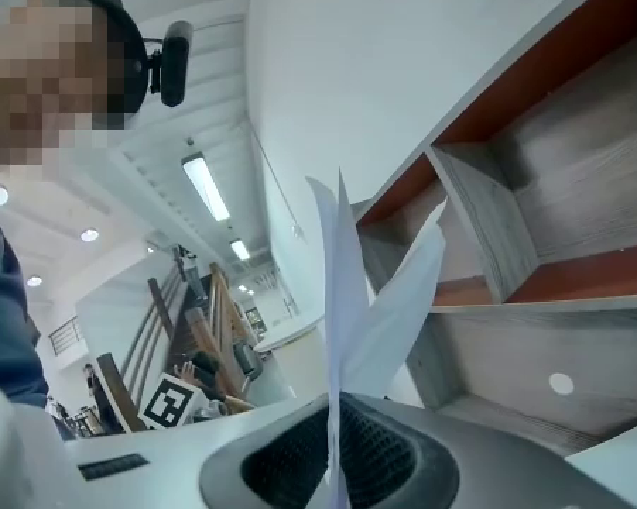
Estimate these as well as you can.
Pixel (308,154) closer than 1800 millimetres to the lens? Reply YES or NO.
YES.
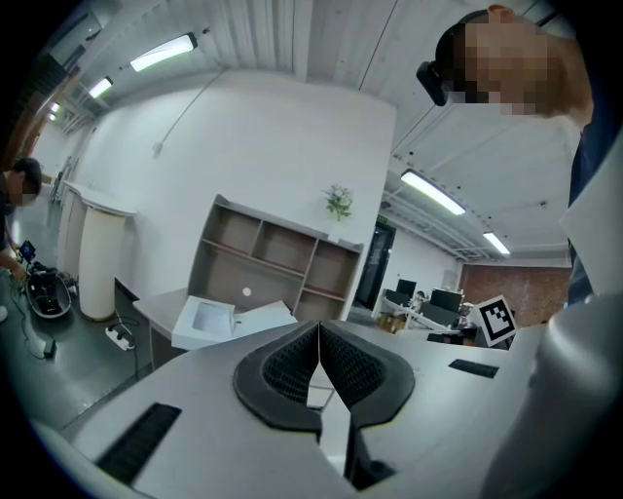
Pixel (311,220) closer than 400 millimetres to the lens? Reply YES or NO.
NO.
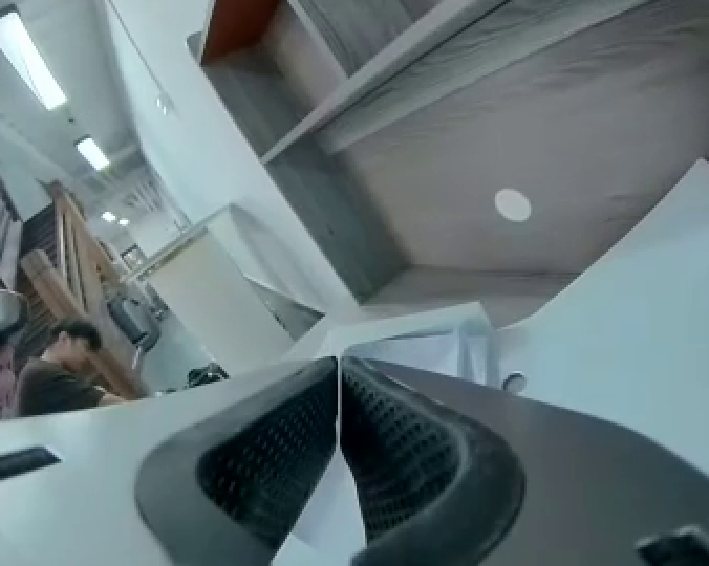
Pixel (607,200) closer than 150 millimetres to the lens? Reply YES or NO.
NO.
